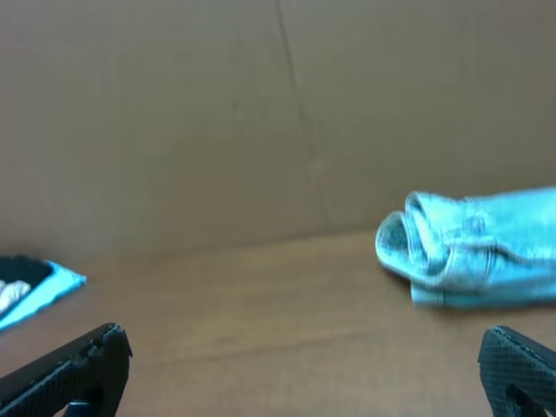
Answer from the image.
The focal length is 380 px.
In this image, the depth of pixel 294,154 is roughly 61.6 cm.
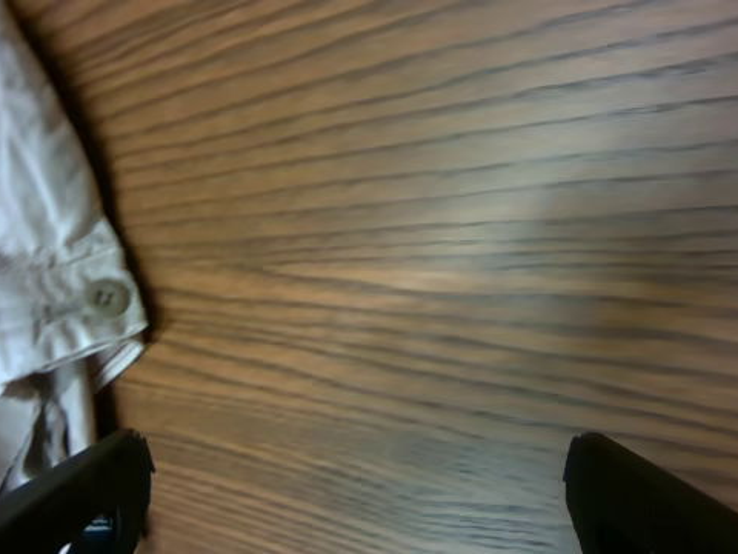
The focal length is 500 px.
In this image, the depth of pixel 288,339 is roughly 18.2 cm.
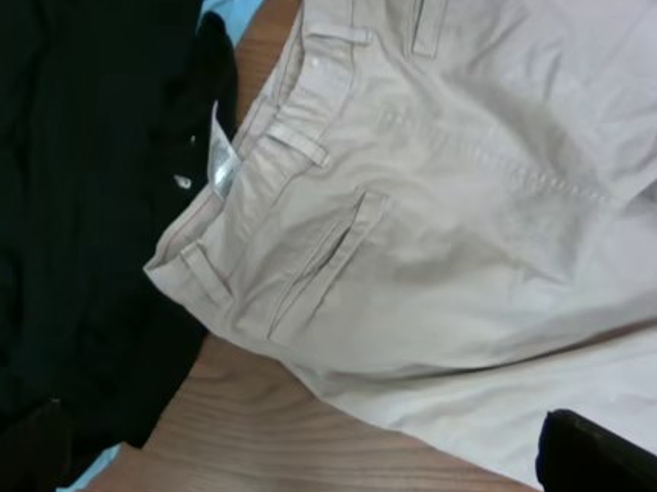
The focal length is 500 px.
In this image, the depth of pixel 508,182 is roughly 40.1 cm.
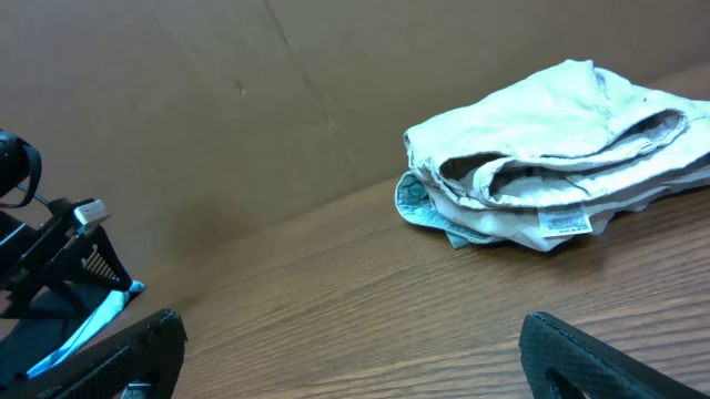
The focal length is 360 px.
In this image, the depth of pixel 506,286 is roughly 32.6 cm.
